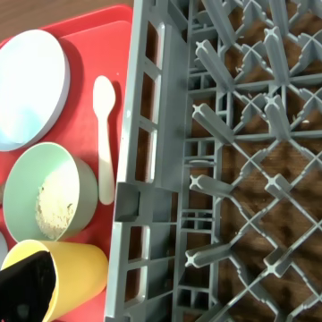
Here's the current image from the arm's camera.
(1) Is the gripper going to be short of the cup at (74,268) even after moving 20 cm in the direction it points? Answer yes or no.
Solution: no
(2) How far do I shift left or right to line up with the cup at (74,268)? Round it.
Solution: left by 11 cm
